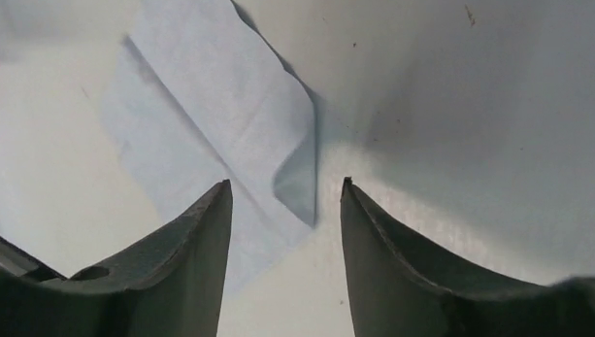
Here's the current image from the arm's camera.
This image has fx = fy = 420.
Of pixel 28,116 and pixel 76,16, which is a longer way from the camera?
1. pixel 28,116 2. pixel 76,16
1
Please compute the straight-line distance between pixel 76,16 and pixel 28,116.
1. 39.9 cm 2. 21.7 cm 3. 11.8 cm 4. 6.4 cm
3
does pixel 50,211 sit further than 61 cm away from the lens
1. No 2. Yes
1
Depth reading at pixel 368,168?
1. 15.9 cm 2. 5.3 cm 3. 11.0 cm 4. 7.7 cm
1
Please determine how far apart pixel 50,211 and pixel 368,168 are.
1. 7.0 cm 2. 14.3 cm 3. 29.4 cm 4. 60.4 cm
3
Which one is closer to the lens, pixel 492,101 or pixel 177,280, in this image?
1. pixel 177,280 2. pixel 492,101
1
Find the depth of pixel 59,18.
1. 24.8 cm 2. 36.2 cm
1
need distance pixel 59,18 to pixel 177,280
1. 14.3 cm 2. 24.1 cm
2
